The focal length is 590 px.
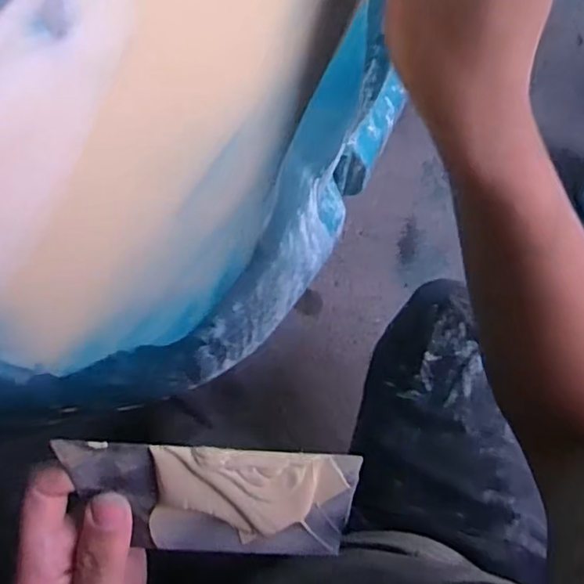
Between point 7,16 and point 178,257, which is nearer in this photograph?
point 7,16

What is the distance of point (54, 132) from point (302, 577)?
0.399 metres

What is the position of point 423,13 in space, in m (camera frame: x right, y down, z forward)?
(0.055, -0.117, 0.247)

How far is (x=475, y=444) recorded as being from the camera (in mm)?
664

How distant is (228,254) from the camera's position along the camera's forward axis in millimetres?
350

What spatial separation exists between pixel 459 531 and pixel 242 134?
0.525 m

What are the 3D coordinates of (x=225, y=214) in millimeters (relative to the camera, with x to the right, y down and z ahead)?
(-35, -40, 308)

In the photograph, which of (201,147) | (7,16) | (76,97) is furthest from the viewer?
(201,147)

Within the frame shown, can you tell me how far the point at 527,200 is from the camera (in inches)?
11.38

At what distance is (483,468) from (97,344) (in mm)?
506

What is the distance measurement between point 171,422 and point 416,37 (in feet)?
2.250

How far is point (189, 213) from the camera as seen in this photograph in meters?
0.268

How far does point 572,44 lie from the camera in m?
1.387

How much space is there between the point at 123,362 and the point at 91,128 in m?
0.169

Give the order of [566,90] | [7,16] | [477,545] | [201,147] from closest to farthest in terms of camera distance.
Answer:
[7,16] < [201,147] < [477,545] < [566,90]

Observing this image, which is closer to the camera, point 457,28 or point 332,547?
point 457,28

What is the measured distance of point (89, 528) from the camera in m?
0.285

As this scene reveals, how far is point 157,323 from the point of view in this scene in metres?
0.323

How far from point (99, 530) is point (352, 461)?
0.127m

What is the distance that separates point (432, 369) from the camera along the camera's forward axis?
28.40 inches

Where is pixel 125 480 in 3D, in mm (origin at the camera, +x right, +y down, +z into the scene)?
(-81, 91, 287)

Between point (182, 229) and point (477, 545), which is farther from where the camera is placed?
point (477, 545)

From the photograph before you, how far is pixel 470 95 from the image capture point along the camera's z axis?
25.9 centimetres
